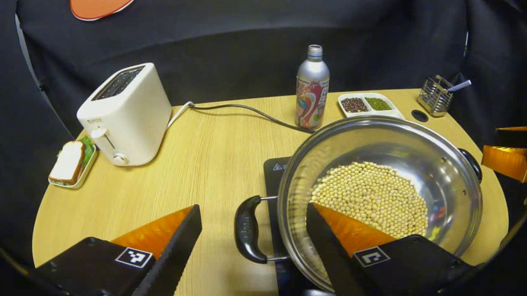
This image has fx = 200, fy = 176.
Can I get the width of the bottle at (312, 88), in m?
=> Something like 0.057 m.
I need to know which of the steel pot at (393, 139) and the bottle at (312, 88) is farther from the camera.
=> The bottle is the more distant one.
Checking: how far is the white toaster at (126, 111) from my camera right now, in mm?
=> It's 293 mm away.
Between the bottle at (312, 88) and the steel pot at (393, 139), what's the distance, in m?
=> The distance is about 0.170 m.
